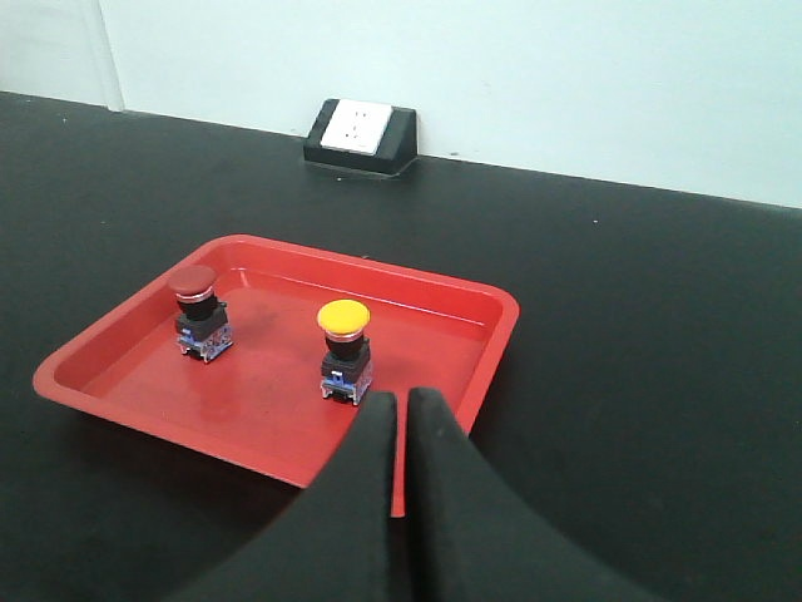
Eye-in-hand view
A grasp on the yellow dome requires a jaw opening of about 0.038 m.
